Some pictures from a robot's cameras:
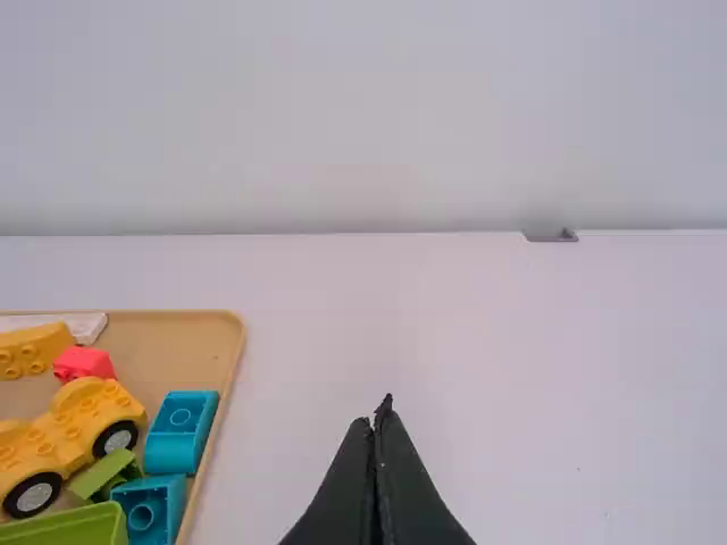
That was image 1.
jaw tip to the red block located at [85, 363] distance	31.4 cm
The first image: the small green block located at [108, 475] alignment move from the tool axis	left by 15.2 cm, then down by 14.0 cm
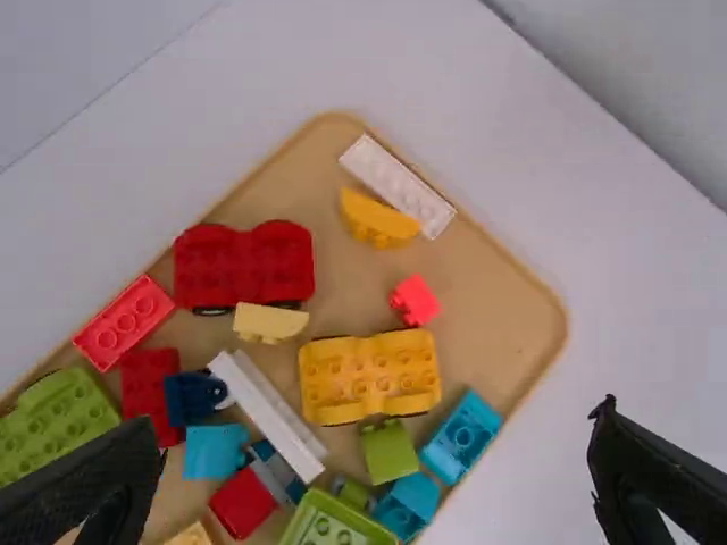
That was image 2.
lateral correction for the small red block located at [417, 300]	right
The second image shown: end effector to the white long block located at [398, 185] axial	27.4 cm
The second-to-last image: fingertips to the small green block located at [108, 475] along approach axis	10.6 cm
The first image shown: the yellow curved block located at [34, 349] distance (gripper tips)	36.6 cm
